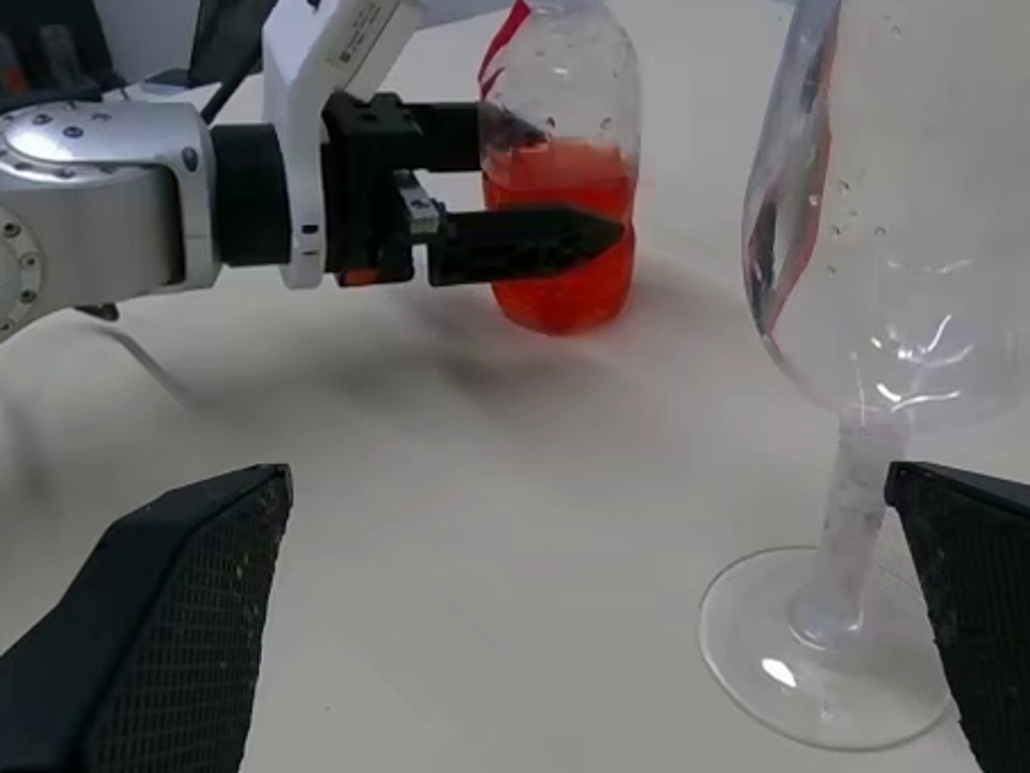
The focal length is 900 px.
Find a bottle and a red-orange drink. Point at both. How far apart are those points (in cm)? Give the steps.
Bottle: at (560, 71), depth ≈ 31.2 cm
Red-orange drink: at (590, 178), depth ≈ 33.1 cm
Difference across the image ≈ 3.5 cm
Depth difference = 33.1 − 31.2 = 1.9 cm
Straight-line distance = √(difference across the image² + depth difference²) = √(3.5² + 1.9²) = 4.0 cm
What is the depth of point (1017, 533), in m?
0.079
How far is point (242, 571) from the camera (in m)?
0.087
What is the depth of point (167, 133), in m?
0.285
